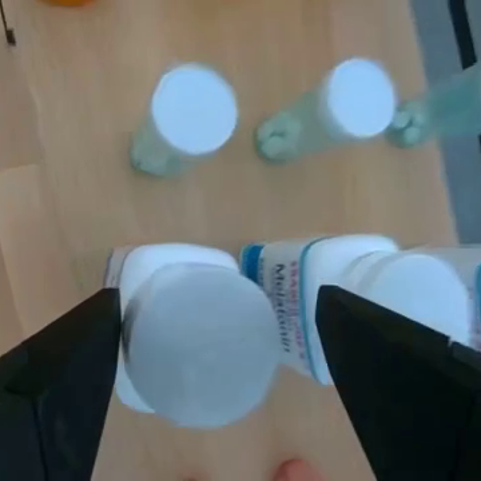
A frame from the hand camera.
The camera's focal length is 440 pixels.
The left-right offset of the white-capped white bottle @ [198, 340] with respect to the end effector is 0.6 cm to the left.
